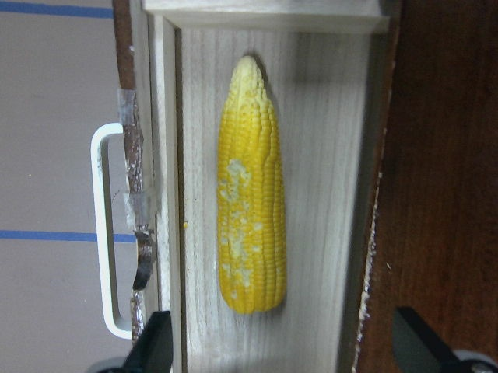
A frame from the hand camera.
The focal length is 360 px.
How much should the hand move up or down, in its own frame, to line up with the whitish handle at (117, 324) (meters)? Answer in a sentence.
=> Looking through the wrist camera, the vertical separation between the gripper's forward line and the whitish handle is 0.062 meters down.
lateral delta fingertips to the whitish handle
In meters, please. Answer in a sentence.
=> Compared with the fingertips, the whitish handle sits off to the side by 0.118 meters left.
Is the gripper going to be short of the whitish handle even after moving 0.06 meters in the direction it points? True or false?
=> True.
